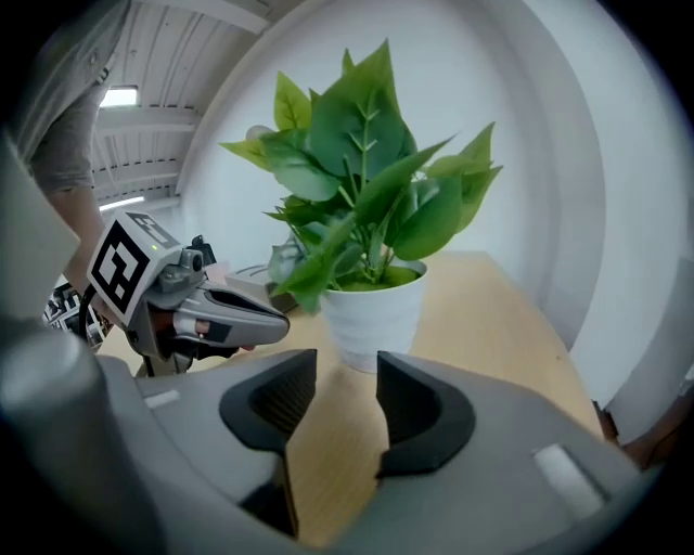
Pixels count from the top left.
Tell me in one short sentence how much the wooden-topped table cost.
The photo can't show what the table cost.
What is the depth value of the pot at (374, 315) (millimetres)? Roughly is fine. Answer in JSON.
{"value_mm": 120}
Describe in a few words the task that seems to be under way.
Handling something on a table with grippers
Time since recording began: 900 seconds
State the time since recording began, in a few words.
900 seconds
Range to the spot at (471, 229) (millimetres)? Roughly is fine. Answer in JSON.
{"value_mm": 514}
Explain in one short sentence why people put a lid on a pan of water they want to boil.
A lid traps heat so the water boils sooner.
What's the range from the camera to the spot at (234, 323) (millimetres)? Roughly is fine. Answer in JSON.
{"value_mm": 110}
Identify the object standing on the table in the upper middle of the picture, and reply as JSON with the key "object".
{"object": "potted plant"}
